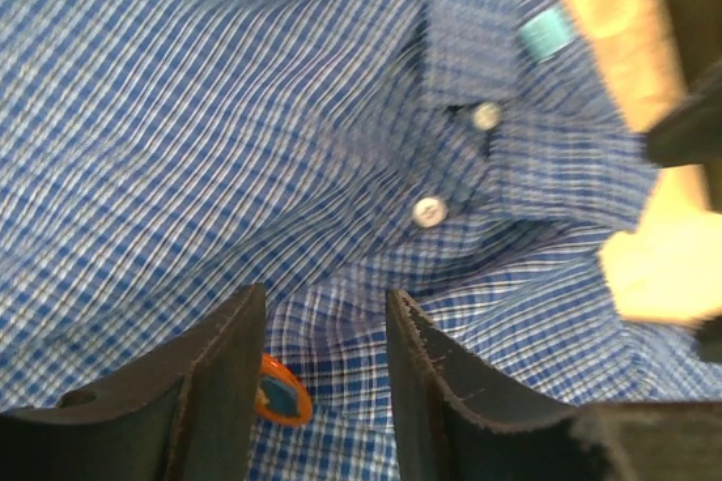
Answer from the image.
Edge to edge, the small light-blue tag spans 19 millimeters.
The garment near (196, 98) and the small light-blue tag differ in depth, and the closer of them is the garment.
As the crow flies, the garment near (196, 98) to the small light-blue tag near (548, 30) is 165 millimeters.
